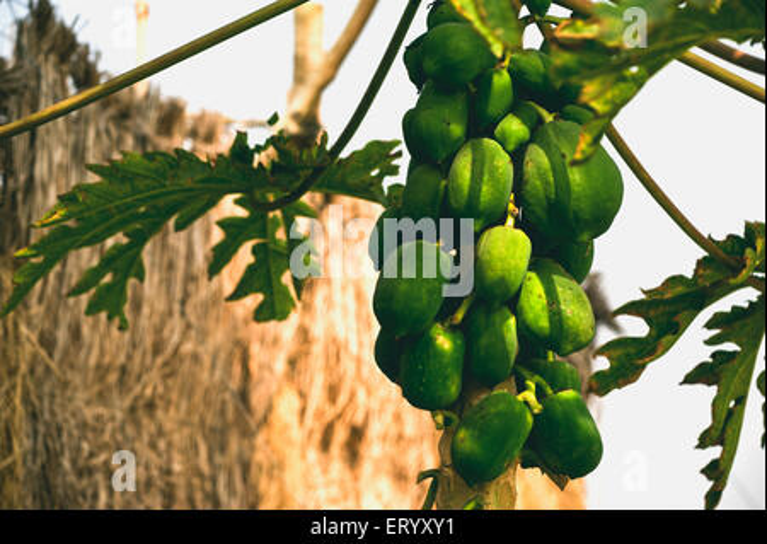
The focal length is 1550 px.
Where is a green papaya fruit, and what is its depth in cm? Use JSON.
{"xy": [568, 186], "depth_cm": 200.7}
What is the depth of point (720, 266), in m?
2.347
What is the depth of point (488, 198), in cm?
201.9
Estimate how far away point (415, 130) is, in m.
2.079
